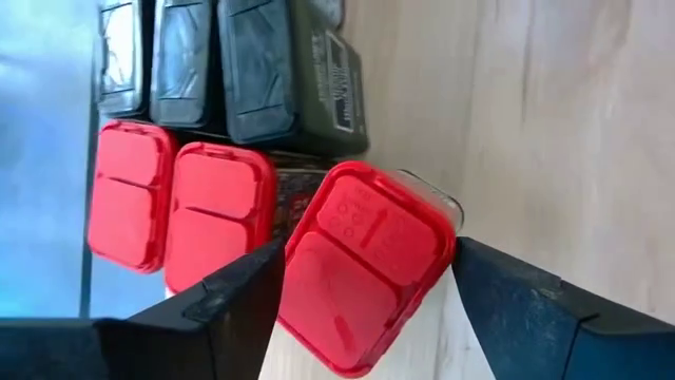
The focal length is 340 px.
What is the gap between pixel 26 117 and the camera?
1831 millimetres

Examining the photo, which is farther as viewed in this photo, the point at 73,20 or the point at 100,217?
the point at 73,20

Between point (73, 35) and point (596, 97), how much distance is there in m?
2.187

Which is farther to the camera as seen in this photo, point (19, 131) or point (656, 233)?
point (19, 131)

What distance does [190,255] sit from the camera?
0.127 meters

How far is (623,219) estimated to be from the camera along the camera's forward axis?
0.596ft

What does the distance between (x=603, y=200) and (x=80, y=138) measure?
2.065m

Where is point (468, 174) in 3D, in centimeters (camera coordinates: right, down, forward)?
(8.0, -1.1, 21.1)

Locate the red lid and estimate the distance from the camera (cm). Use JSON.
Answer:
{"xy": [316, 226], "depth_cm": 10.4}

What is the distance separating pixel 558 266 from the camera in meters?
0.194

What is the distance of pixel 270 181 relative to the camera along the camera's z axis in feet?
0.388

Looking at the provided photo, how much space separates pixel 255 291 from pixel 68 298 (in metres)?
2.239

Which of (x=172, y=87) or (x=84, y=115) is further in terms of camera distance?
(x=84, y=115)

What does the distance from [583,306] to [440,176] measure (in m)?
0.115

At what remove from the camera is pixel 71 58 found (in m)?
1.671

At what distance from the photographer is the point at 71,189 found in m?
1.705

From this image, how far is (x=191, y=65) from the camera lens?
0.124 m

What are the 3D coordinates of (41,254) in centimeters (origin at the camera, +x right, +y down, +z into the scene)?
(-160.5, 33.5, 182.0)
